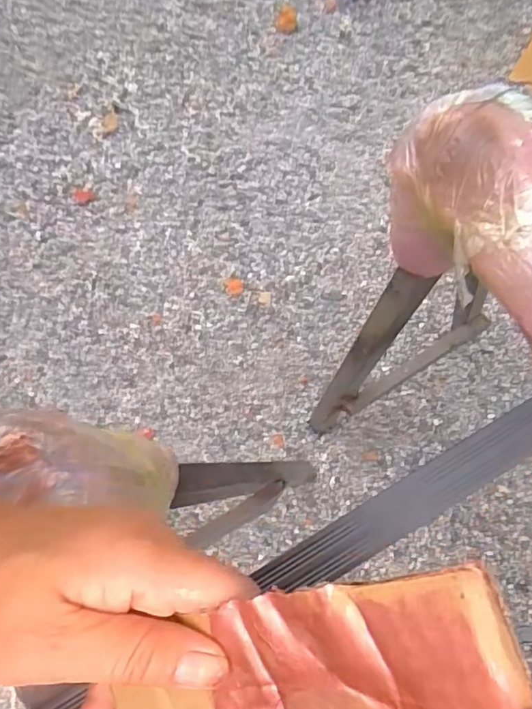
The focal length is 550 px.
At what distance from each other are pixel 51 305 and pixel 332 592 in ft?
3.304

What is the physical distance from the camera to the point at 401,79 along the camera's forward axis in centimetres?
121.5

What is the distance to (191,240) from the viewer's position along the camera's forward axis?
1086 millimetres

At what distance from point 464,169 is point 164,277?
76.6 cm

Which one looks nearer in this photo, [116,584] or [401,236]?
[116,584]

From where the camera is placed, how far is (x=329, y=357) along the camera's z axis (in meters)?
0.982

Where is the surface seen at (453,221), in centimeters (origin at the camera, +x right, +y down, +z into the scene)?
(13.3, -8.9, 38.8)

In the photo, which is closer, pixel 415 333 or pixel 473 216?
pixel 473 216

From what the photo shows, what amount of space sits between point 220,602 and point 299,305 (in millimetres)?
873

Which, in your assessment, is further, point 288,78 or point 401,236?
point 288,78

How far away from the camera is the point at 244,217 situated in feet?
3.600

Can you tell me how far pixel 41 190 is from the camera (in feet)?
3.721

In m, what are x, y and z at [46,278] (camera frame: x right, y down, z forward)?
(-0.388, -0.122, 1.087)

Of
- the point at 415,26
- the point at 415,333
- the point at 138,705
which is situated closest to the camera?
the point at 138,705

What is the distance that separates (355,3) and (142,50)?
46.8cm

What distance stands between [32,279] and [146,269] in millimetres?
203

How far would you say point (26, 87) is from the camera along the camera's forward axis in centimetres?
119.5

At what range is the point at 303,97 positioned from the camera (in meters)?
1.193

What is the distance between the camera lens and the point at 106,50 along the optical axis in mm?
1211

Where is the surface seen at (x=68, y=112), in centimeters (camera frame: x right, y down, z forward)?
(-36.1, -44.0, 117.6)

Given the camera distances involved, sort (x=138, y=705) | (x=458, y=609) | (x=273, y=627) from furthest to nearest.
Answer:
(x=138, y=705)
(x=273, y=627)
(x=458, y=609)

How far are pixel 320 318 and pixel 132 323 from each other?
1.104ft

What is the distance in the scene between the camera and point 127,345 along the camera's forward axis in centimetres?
102.1
